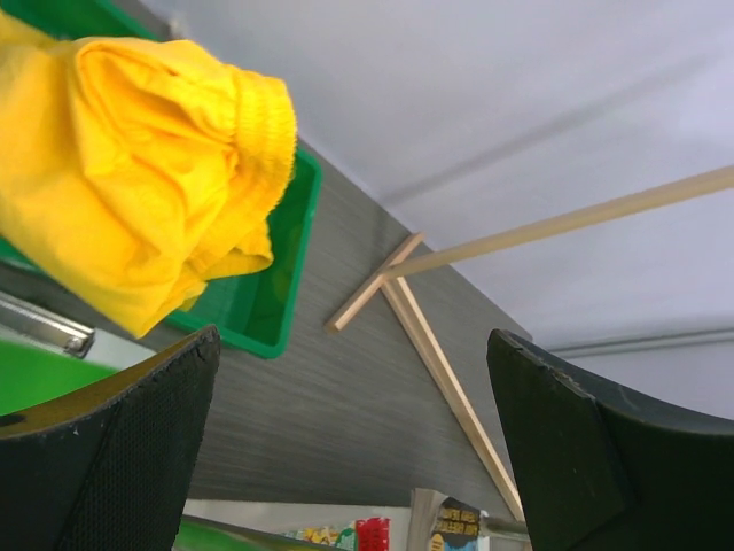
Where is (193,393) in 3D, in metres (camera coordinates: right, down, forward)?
(-0.047, 0.031, 0.120)

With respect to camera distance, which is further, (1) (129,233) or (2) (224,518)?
(2) (224,518)

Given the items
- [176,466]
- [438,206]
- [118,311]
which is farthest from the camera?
[438,206]

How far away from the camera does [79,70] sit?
10.89 inches

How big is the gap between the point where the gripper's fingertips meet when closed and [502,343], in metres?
0.046

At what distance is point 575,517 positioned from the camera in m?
0.089

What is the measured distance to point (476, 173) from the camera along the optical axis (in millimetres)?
643

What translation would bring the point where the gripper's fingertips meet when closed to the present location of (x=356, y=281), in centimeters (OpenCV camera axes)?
(-1.4, -1.3, 49.2)

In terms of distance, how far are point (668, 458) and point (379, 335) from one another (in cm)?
59.0

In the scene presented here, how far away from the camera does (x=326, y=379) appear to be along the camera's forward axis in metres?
0.556

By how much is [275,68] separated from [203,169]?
26.2cm

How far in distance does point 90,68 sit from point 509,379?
31.2 cm

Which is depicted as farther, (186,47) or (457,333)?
(457,333)

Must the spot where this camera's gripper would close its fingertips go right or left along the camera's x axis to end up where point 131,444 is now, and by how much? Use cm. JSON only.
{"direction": "left", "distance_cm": 4.3}

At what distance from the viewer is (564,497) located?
0.307 ft

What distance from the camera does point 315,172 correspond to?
0.537 m

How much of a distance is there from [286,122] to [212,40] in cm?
25.3

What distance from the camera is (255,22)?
0.496m

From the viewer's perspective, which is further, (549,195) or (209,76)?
(549,195)

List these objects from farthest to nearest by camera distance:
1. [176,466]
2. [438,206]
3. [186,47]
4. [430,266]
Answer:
[438,206], [430,266], [186,47], [176,466]

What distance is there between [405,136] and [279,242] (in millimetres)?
232

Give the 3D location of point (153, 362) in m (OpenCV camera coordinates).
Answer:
(-0.053, 0.021, 0.110)

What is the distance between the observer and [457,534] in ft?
1.756

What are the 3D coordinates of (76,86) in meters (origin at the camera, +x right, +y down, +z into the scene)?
(-0.187, -0.122, 0.285)

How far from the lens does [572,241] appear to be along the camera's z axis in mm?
740

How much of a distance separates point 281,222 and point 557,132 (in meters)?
0.359

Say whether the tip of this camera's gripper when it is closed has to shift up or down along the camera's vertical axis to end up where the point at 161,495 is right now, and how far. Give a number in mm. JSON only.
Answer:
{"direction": "down", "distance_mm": 31}
